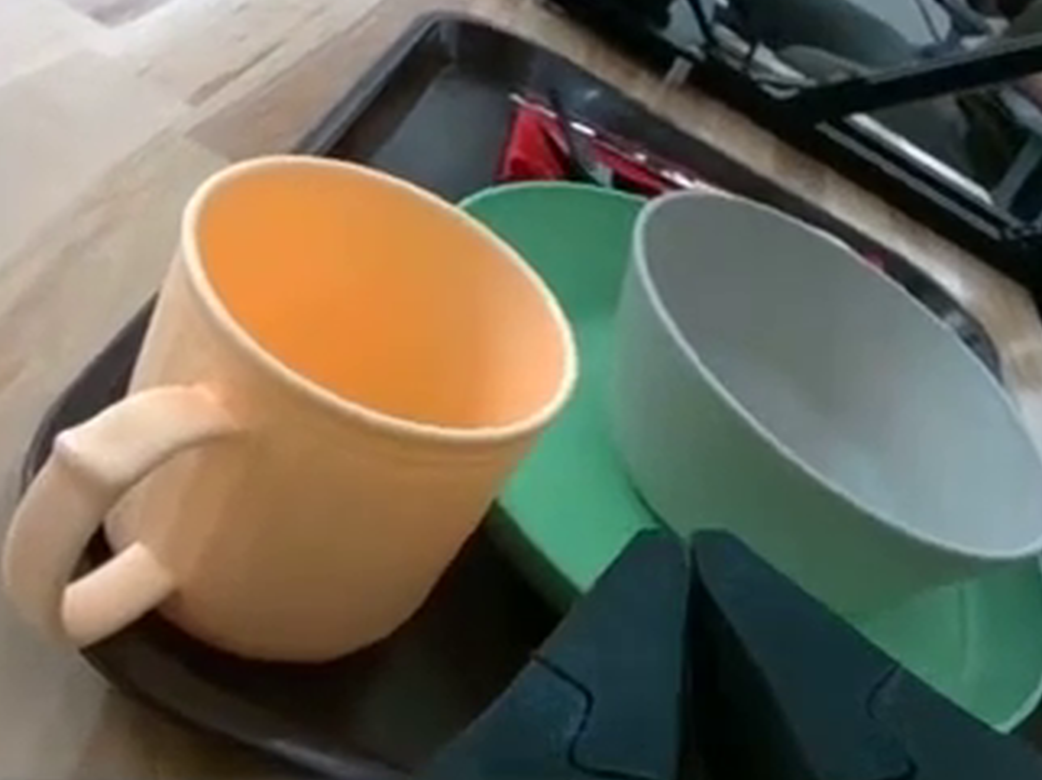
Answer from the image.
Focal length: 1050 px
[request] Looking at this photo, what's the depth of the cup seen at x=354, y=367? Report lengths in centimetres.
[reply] 28.2 centimetres.
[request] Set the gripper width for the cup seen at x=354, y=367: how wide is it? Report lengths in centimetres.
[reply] 7.6 centimetres.
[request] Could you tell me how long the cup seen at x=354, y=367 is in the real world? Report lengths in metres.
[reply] 0.116 metres.
